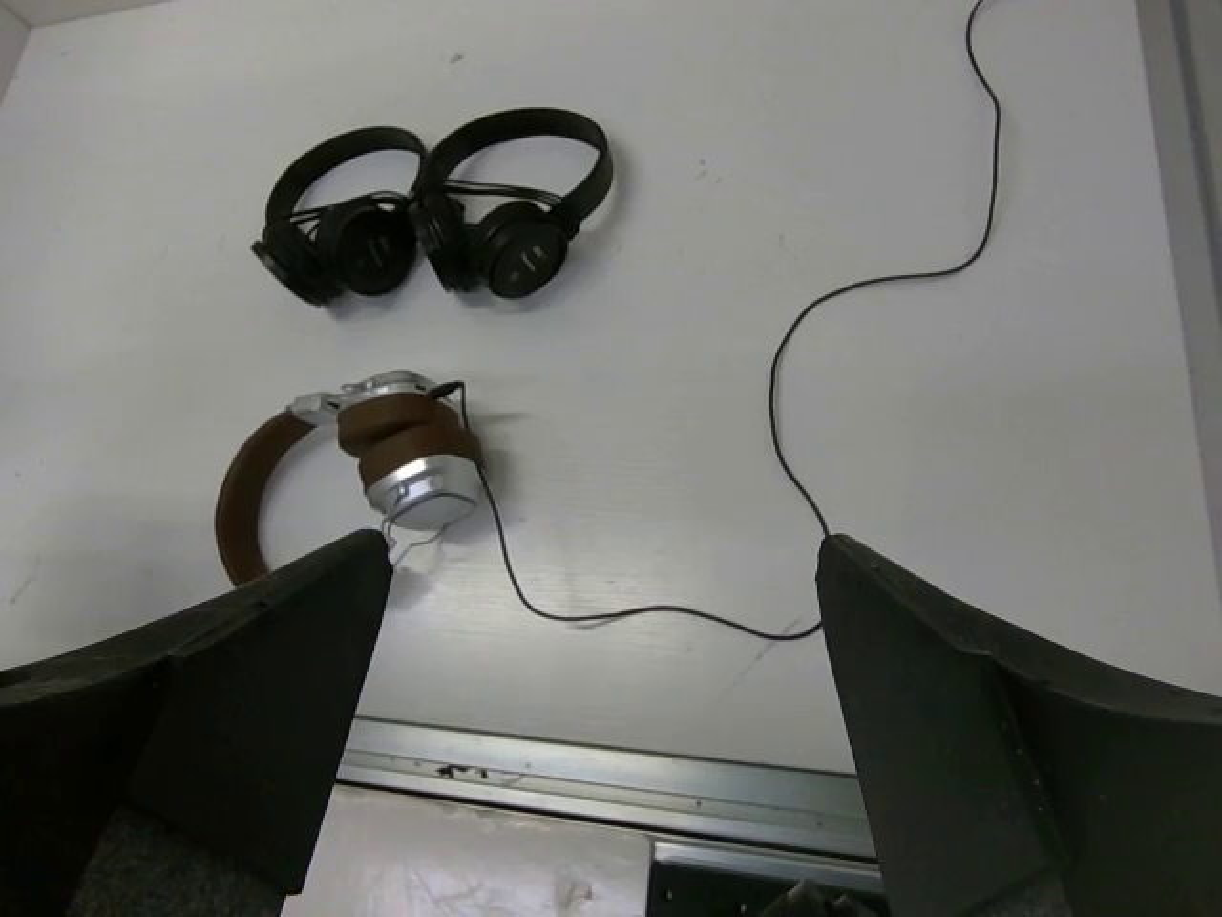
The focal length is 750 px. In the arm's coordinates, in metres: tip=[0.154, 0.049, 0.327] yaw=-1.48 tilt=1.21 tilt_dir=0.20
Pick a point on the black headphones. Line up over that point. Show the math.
Black headphones: at (510, 253)
Going straight down, the gripper lands at: (773, 653)
Error right in the picture ≈ -0.155 m
Error up in the picture ≈ 0.262 m
Picture right, in the arm's axes = (cos(yaw), sin(yaw)) = (cos(-1.48), sin(-1.48)) = (0.091, -0.996)
Picture up, in the arm's axes = (-sin(yaw), cos(yaw)) = (0.996, 0.091)
Move = error right × picture right + error up × picture up = -0.155 × (0.091, -0.996) + 0.262 × (0.996, 0.091) = (0.247, 0.178) m
Target = tip + move = (0.154, 0.049) + (0.247, 0.178) = (0.401, 0.227) m
Distance to move = √(0.247² + 0.178²) = 0.304 m
Lined up to begin with (within 0.02 m)? 0.304 ≥ 0.02, so no
